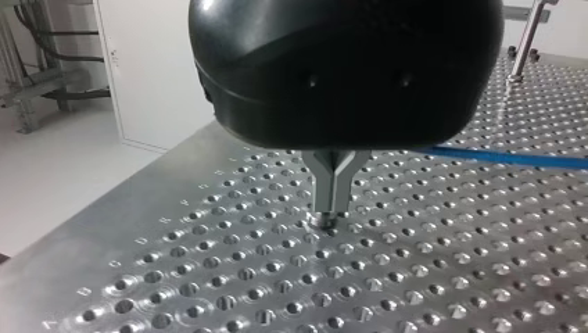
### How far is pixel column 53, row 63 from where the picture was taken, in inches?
It's roughly 72.8 in from the lens.

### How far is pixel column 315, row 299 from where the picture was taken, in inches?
It's roughly 8.0 in from the lens.

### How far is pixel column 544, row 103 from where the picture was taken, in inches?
It's roughly 17.7 in from the lens.

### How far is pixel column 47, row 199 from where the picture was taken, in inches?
It's roughly 56.1 in from the lens.

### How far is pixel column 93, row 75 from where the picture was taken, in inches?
It's roughly 75.4 in from the lens.

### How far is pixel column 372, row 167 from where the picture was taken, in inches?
It's roughly 12.3 in from the lens.

